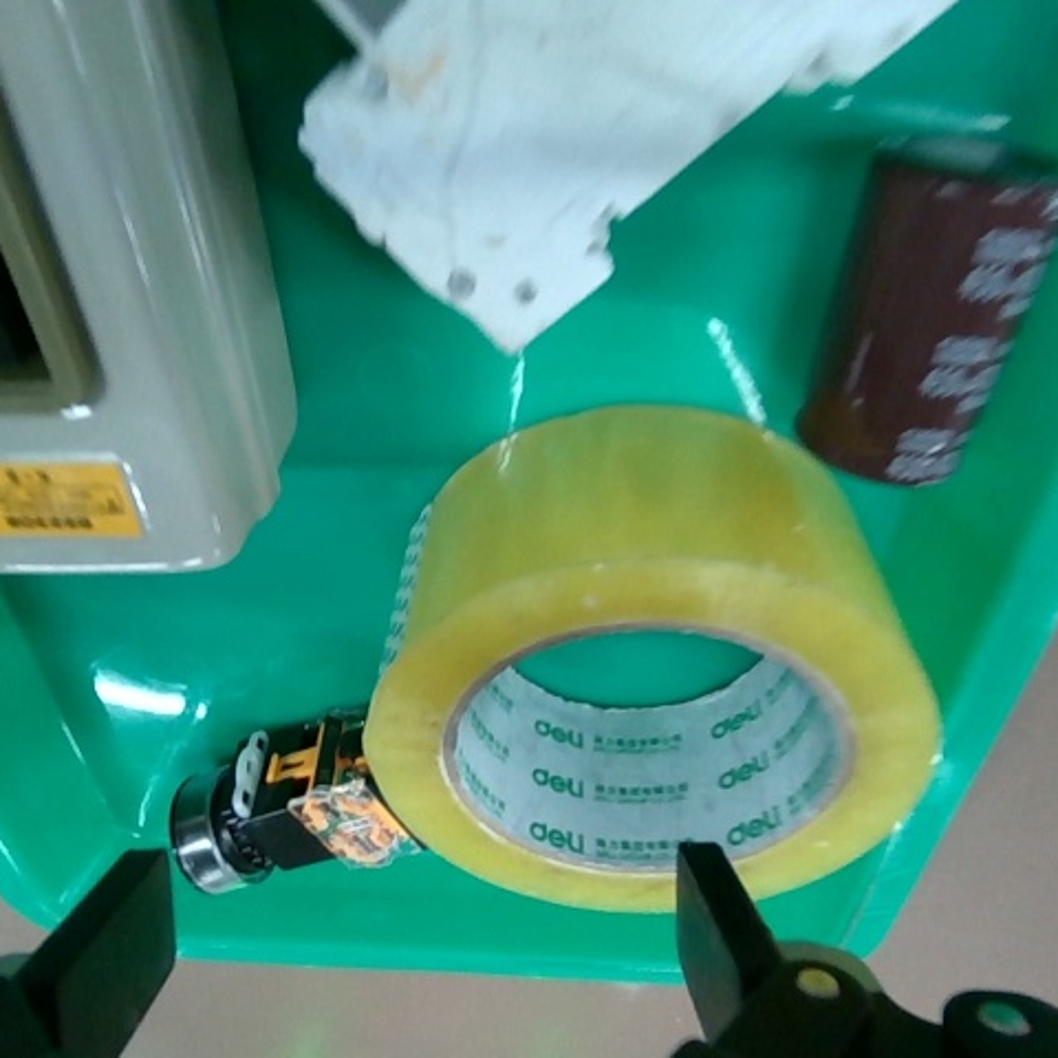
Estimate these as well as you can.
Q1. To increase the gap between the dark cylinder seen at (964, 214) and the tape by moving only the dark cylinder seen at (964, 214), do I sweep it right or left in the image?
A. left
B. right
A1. B.

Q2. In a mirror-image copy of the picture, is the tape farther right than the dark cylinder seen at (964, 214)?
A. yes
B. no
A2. A.

